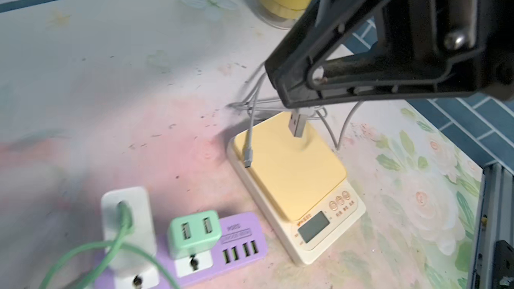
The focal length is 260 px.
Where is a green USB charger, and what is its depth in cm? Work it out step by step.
Position in the image: (193, 235)
Opposite edges: (168, 240), (220, 228)
Apparent span = sqrt((220 - 168)^2 + (240 - 228)^2) = 53 px
True span: about 4.2 cm
Distance from the camera = focal length * true span / apparent span = 260 * 4.2 / 53 = 20.6 cm
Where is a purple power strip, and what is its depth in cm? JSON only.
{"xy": [241, 228], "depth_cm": 27.0}
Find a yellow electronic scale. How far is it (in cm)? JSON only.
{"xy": [295, 179], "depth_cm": 31.9}
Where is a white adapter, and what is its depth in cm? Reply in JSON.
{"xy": [126, 265], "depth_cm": 18.6}
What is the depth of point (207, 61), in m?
0.41
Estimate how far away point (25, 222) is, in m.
0.23
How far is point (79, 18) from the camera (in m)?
0.36
